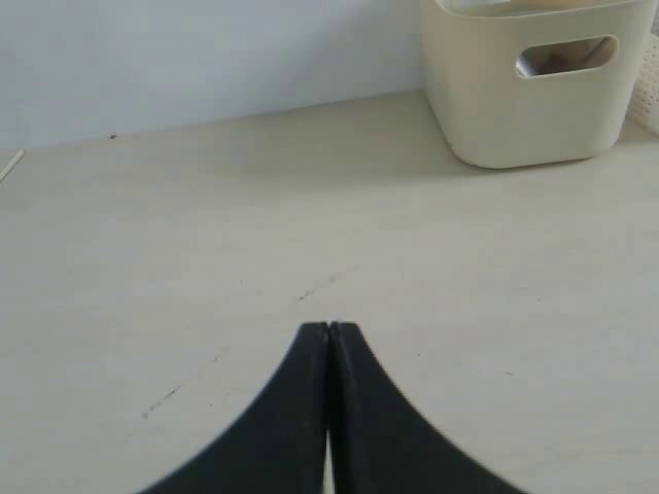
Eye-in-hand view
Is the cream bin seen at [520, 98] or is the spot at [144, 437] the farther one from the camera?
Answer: Between the cream bin seen at [520, 98] and the spot at [144, 437], the object deeper in the scene is the cream bin seen at [520, 98].
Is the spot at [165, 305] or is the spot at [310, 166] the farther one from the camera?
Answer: Between the spot at [165, 305] and the spot at [310, 166], the object deeper in the scene is the spot at [310, 166].
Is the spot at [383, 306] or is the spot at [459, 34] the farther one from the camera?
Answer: Between the spot at [383, 306] and the spot at [459, 34], the object deeper in the scene is the spot at [459, 34].
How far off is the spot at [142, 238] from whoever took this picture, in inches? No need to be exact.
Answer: The spot at [142, 238] appears at a camera distance of 18 inches.
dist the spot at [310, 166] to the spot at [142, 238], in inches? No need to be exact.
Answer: The distance separating the spot at [310, 166] and the spot at [142, 238] is roughly 7 inches.
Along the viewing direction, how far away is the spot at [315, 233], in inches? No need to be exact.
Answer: Looking through the camera, the spot at [315, 233] is about 17 inches away.
